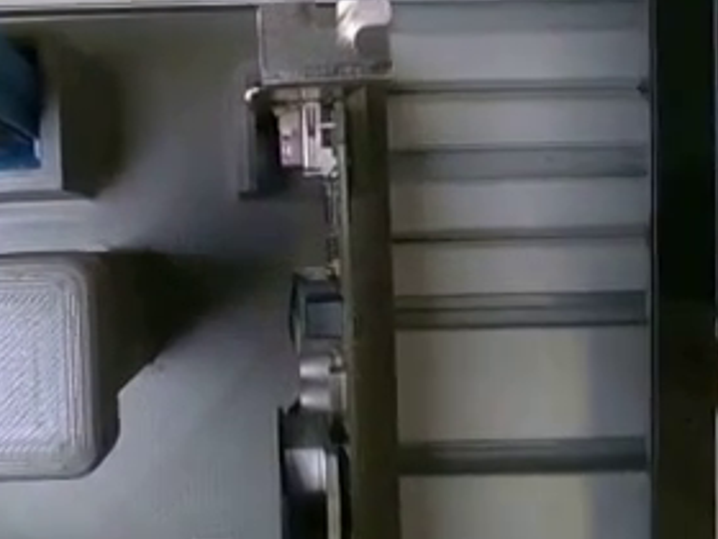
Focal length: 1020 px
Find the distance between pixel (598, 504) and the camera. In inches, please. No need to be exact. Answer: Close to 11 inches.
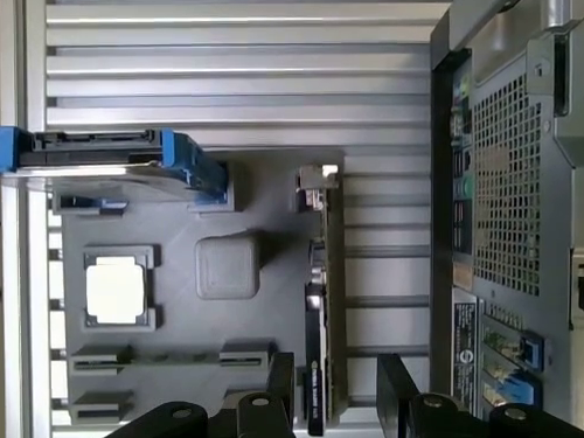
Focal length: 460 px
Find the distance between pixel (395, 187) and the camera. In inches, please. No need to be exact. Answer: Close to 14 inches.
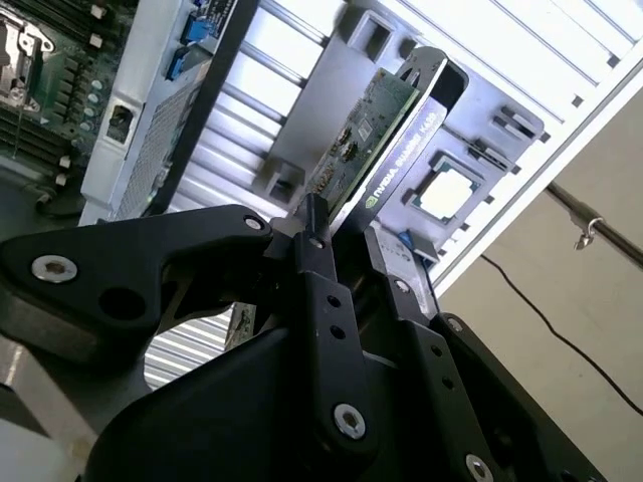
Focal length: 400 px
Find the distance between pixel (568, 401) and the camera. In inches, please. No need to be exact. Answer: Close to 75 inches.
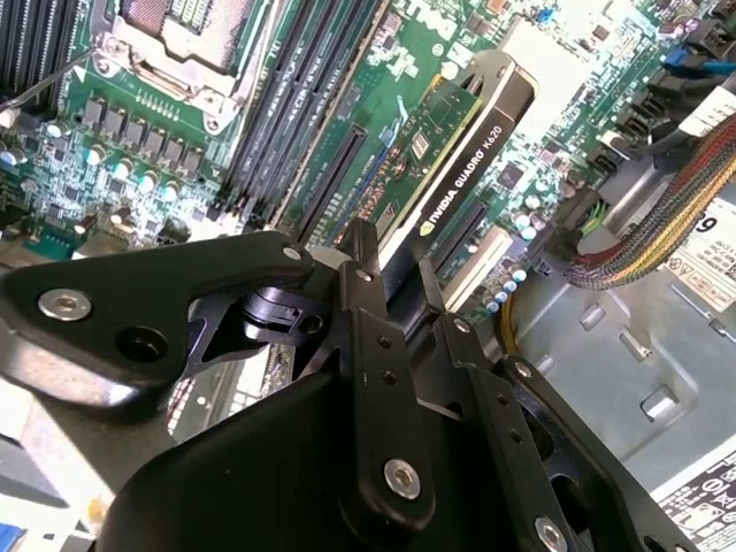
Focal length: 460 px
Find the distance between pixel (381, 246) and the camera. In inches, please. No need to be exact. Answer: Close to 5 inches.
